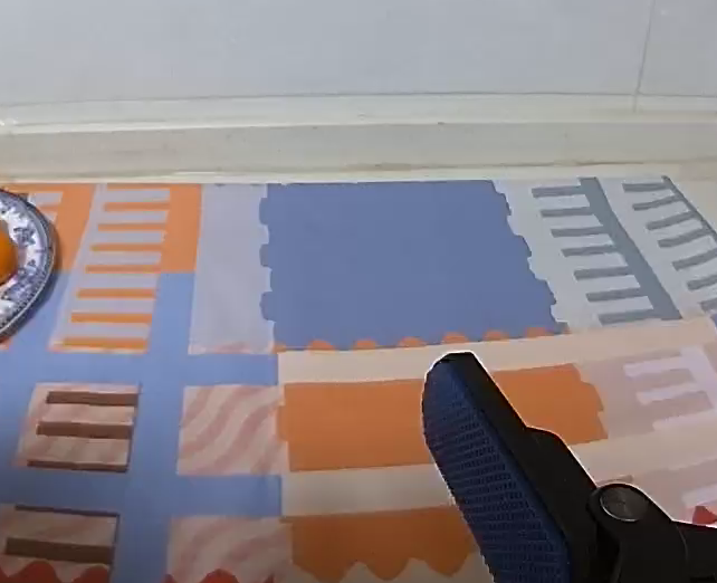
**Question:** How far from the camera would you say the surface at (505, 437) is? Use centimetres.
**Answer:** 9.9

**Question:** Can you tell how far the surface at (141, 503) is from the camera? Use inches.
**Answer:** 12.4

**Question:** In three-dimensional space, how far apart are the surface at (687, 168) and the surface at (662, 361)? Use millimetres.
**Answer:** 272

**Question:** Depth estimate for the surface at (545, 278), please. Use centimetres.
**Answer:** 47.4

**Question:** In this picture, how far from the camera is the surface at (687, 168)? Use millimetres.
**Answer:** 605

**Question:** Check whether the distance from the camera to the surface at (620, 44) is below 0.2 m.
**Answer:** No.

